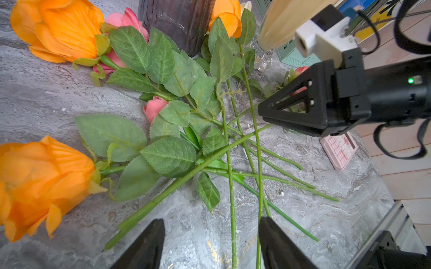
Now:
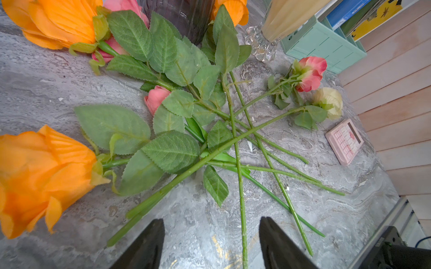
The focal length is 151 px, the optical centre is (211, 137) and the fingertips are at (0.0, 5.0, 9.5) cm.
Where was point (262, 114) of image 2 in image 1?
[257, 121]
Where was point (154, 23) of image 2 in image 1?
[153, 37]
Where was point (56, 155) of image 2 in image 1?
[57, 165]
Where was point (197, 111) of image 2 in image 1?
[194, 119]
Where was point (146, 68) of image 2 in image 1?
[145, 79]
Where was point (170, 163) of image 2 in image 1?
[166, 168]
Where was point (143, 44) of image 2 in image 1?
[142, 57]
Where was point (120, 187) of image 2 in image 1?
[117, 193]
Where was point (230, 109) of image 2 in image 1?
[223, 116]
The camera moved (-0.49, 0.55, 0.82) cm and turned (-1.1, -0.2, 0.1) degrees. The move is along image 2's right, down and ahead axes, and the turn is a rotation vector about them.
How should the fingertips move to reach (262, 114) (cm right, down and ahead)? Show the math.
In image 1: (257, 121)
Lens distortion: small
Corrected for the turn = (257, 121) rotated by (1.1, 0.2, -0.1) degrees = (258, 118)
Disparity in x = 258 - 262 = -4 px, too small to triangulate
Estimated depth ≈ 28.0 cm
Right of the camera ≈ 9.3 cm
Down from the camera ≈ -4.0 cm
Offset = (right, down, depth) - fingertips = (9.3, -4.0, 28.0) - (0.0, 5.0, 9.5) = (9.3, -9.0, 18.5) cm
Would closing now pinch that exact spot? no
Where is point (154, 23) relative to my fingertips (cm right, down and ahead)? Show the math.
In image 1: (153, 37)
Lens distortion: small
Corrected for the turn = (153, 37) rotated by (1.1, 0.2, -0.1) degrees = (153, 33)
Disparity in y = 33 - 23 = 10 px
Pixels from centre = 33 - 137 = -104 px
Depth = (focal length · move down - pixels from centre · move ahead) / disparity = (151 · 0.55 - (-104) · 0.82) / 10 = (83.05 - (-85.28)) / 10 = 168.33 / 10 = 16.8 cm
Right of the camera ≈ -6.3 cm
Down from the camera ≈ -11.9 cm
Offset = (right, down, depth) - fingertips = (-6.3, -11.9, 16.8) - (0.0, 5.0, 9.5) = (-6.3, -16.9, 7.3) cm
Would closing now pinch that exact spot? no
